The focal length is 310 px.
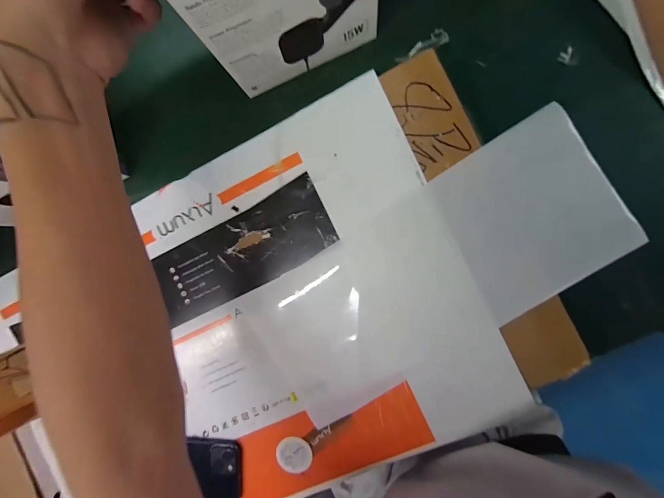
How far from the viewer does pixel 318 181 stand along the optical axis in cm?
33.1

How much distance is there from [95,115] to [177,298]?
0.21 meters

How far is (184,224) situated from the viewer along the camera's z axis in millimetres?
352

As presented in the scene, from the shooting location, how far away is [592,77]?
297mm

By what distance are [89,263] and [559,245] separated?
0.39 m

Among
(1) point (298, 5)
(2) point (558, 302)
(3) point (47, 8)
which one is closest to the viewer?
(3) point (47, 8)

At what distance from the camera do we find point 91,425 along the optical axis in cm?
17.9

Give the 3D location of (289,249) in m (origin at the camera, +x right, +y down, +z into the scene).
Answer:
(-0.046, 0.001, 0.342)

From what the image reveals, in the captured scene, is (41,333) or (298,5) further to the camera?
(298,5)

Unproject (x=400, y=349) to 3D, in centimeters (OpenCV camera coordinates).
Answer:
(7.1, 10.5, 32.9)

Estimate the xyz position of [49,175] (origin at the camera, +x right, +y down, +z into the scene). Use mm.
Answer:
(-156, -41, 174)

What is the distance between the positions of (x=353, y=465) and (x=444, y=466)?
0.10m

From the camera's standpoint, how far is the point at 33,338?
0.581ft

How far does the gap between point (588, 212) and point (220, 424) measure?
0.45 meters

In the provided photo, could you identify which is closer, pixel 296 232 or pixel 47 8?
pixel 47 8

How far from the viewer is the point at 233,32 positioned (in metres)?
0.25

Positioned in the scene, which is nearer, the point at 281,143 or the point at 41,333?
the point at 41,333

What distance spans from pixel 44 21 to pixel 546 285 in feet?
1.39

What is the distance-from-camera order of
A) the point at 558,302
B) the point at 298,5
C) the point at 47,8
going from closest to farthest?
the point at 47,8 < the point at 298,5 < the point at 558,302

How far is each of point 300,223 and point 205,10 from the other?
0.626 ft

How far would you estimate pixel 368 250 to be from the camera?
0.33 m

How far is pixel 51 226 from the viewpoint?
0.567 feet

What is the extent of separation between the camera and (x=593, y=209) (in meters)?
0.30
